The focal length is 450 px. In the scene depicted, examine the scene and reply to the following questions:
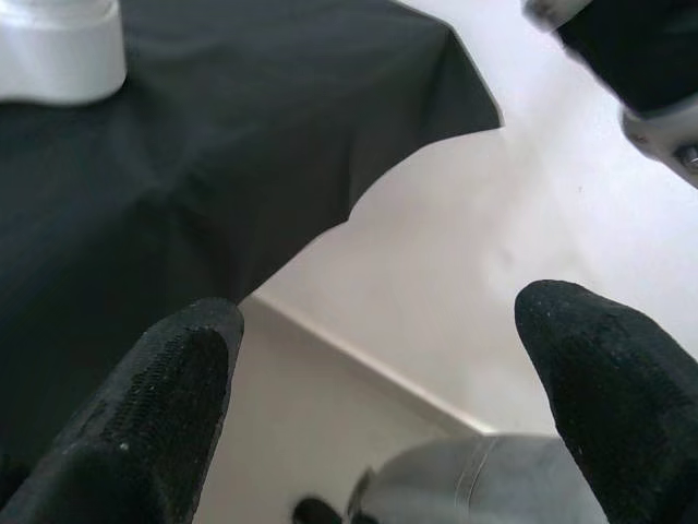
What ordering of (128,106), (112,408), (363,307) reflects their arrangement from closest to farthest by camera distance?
(112,408), (128,106), (363,307)

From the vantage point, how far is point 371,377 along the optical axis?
0.920 meters

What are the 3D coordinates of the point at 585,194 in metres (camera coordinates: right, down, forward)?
(0.255, -0.073, 0.485)

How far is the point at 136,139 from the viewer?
0.216 m

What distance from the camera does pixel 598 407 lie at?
0.241 ft

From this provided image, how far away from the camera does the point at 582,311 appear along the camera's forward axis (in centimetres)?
8.0

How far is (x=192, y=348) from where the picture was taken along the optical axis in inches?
2.94

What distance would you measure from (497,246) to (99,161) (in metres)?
0.495

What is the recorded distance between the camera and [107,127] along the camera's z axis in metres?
0.217

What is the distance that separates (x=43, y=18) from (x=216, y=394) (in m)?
0.200

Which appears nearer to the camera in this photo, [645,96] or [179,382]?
[179,382]

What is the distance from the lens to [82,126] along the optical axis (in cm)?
21.4

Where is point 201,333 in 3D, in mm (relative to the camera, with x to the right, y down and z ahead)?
(-26, 13, 77)

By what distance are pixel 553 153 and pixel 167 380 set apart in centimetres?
49.1

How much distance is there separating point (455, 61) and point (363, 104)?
6.12 inches

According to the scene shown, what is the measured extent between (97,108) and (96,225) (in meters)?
0.083

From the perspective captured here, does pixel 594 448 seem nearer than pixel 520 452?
Yes

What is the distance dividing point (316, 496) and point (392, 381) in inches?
9.94

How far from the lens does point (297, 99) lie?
11.00 inches

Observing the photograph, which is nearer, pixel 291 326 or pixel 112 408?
pixel 112 408

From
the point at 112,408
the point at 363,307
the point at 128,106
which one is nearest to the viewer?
the point at 112,408

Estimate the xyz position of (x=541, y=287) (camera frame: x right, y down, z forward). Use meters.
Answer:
(0.042, 0.006, 0.098)

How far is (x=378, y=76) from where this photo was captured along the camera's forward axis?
0.347 metres
